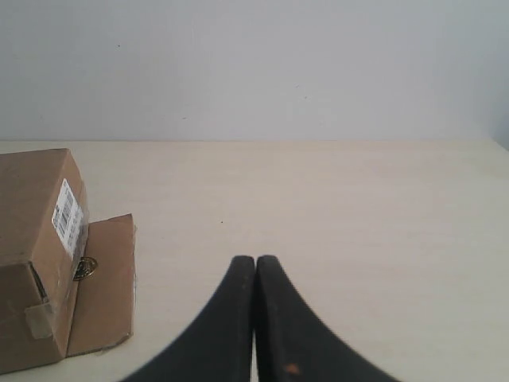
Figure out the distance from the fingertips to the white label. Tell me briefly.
It's 11.5 inches.
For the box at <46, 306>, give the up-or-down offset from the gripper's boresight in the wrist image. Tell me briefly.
4.5 inches down in the tool frame.
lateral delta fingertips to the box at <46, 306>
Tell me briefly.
About 5.7 inches left, I think.
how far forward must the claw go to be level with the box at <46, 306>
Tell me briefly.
The box at <46, 306>: 5.2 inches.
